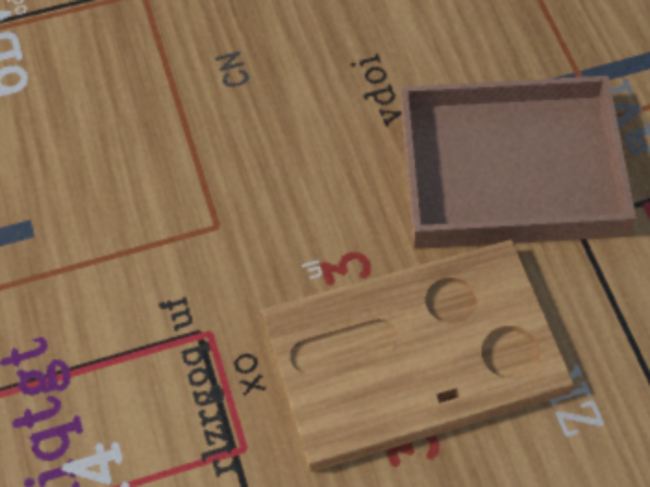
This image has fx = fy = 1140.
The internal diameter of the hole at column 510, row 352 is 3.0 cm.
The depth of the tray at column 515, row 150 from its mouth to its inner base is 1.5 cm.
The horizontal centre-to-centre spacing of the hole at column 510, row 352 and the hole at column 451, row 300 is 4.2 cm.
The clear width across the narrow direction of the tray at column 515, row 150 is 8.8 cm.
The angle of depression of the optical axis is 58 deg.
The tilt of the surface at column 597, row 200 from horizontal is 0 deg.
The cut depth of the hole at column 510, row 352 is 0.6 cm.
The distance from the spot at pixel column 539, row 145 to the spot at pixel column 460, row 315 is 12.0 cm.
